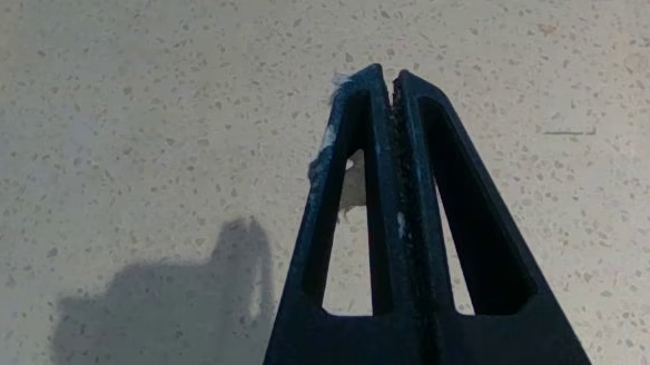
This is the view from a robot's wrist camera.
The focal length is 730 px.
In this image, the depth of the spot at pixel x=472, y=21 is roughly 0.371 metres.
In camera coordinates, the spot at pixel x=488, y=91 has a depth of 0.357 metres.
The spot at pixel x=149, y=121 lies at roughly 0.352 metres from the camera.
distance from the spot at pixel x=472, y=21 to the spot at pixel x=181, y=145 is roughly 0.160 metres
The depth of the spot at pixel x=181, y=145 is 0.348 metres.
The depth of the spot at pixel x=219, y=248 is 0.332 metres.
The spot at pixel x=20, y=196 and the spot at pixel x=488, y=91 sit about 0.229 metres from each other.
